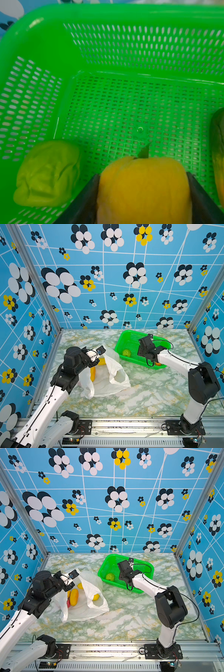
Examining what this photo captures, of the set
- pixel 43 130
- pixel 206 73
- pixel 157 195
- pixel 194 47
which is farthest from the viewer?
pixel 43 130

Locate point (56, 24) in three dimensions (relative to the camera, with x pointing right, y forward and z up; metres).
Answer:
(-0.073, 0.191, 0.113)

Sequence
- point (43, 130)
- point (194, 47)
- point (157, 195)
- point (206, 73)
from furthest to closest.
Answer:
point (43, 130) > point (206, 73) > point (194, 47) > point (157, 195)

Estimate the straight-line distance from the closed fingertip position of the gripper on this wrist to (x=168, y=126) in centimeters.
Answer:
11.8

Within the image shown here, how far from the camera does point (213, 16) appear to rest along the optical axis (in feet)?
0.370

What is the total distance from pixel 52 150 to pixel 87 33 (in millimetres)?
155

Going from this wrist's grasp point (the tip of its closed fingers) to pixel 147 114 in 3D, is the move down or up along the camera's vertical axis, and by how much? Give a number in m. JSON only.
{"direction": "up", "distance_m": 0.045}

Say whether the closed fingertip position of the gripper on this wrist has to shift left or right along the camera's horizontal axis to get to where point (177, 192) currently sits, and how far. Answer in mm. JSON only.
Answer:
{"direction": "right", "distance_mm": 18}

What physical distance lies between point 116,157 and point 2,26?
41.9 centimetres

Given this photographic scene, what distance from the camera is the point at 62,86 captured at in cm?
25.2

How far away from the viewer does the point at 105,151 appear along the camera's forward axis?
0.210m

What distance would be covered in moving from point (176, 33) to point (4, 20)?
1.352 feet

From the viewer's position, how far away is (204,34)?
5.09 inches

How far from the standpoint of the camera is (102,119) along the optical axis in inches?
8.78

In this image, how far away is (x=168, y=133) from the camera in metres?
0.183

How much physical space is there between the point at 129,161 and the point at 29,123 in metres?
0.186

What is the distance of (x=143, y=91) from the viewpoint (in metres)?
0.210

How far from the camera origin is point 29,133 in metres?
0.220

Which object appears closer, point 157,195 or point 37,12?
point 157,195

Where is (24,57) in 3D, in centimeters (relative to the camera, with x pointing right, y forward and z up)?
(-11.6, 20.2, 7.1)

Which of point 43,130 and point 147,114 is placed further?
point 43,130

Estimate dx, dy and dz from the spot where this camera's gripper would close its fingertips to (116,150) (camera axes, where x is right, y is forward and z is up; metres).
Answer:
(-0.011, 0.111, -0.009)

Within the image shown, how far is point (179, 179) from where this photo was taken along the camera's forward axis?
73 mm

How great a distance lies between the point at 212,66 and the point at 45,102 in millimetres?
270

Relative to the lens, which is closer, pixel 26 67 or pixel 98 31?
pixel 98 31

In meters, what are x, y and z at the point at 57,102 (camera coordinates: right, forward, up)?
(-0.091, 0.248, 0.017)

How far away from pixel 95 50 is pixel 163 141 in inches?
6.86
